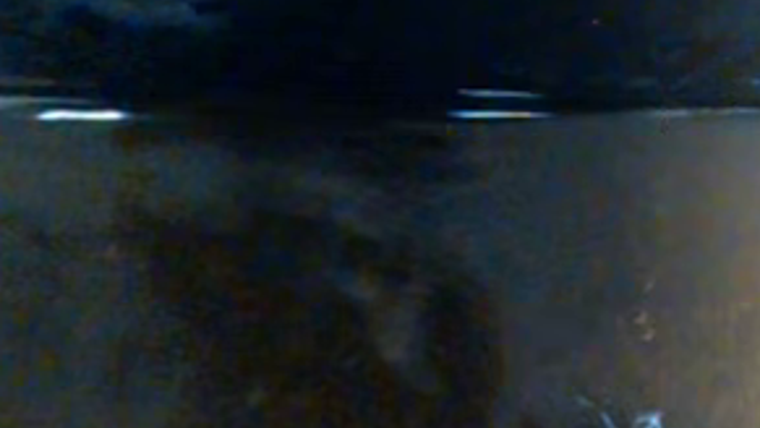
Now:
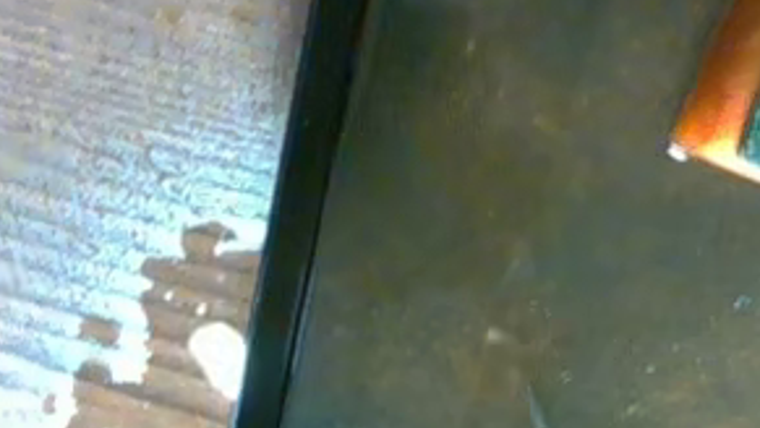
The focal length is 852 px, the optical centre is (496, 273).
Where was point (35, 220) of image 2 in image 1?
out of view
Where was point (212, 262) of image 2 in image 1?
out of view
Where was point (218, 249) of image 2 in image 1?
out of view
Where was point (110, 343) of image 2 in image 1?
out of view
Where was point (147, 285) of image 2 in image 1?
out of view
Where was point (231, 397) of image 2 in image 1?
out of view
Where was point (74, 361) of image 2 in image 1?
out of view
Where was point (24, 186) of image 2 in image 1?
out of view
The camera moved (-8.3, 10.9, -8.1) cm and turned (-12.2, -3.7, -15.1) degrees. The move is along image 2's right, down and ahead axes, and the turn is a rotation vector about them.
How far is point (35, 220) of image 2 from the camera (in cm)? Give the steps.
Same point in image 1: out of view, so can't triangulate
Estimated depth ≈ 19.2 cm
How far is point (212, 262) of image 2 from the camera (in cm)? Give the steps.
Same point in image 1: out of view, so can't triangulate
Estimated depth ≈ 19.9 cm
